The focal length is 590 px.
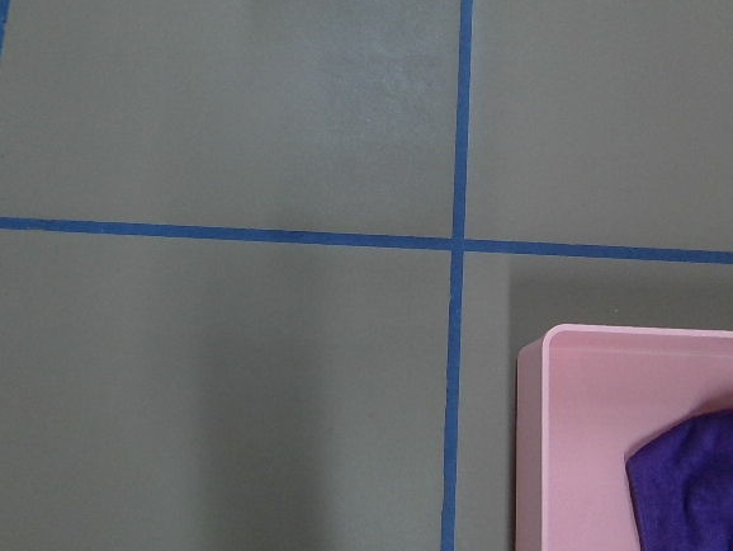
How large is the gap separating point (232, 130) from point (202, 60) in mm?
68

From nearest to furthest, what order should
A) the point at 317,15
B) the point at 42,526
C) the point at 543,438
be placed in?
1. the point at 543,438
2. the point at 42,526
3. the point at 317,15

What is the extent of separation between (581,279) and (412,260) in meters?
0.136

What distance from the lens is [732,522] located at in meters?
0.405

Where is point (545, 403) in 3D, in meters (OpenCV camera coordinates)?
(0.109, 0.078, 0.357)

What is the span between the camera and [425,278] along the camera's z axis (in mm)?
472

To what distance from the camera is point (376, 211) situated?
1.578 feet

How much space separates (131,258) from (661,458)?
441 mm

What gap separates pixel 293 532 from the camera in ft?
1.455

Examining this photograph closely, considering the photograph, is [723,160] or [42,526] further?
[723,160]

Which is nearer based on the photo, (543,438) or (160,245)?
(543,438)

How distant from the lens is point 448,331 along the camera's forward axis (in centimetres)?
46.6

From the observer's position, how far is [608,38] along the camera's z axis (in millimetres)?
500

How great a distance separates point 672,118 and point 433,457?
1.119 ft

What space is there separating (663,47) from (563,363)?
0.283 meters

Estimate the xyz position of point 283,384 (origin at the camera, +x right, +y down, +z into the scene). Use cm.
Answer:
(-6.5, 8.5, 46.0)

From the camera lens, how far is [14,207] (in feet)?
1.593

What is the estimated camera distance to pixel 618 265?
472mm

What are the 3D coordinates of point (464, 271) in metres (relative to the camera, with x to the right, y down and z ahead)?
(0.079, -0.004, 0.473)

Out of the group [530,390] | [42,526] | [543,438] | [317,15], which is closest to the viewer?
[543,438]

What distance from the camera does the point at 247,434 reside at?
1.490 ft

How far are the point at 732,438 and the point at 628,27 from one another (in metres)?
0.341
